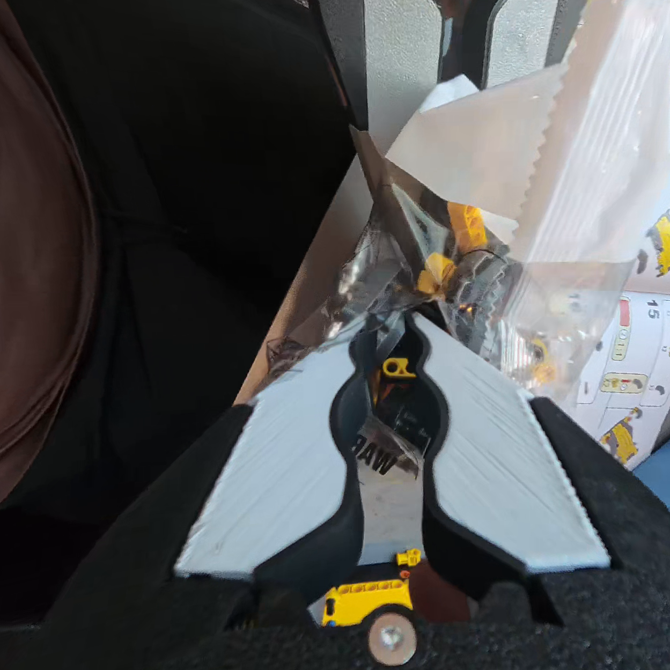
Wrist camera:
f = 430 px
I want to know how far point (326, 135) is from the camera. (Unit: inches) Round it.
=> 14 inches
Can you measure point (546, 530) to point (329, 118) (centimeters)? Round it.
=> 34 centimeters
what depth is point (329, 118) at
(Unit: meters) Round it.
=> 0.34 meters
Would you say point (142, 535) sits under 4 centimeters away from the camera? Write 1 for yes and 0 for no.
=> 0
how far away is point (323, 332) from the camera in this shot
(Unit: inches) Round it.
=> 7 inches
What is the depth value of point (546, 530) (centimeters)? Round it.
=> 6 centimeters
